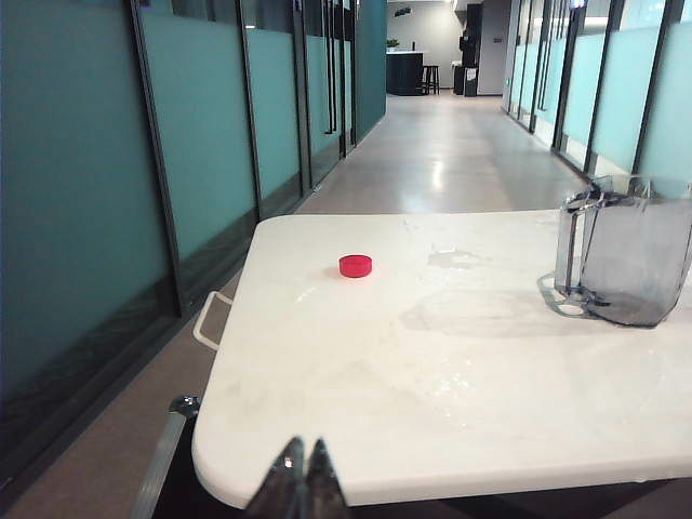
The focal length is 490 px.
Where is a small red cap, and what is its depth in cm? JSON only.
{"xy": [357, 265], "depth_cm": 47.6}
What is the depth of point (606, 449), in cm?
26.4
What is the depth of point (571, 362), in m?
0.338
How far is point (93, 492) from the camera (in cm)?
119.4
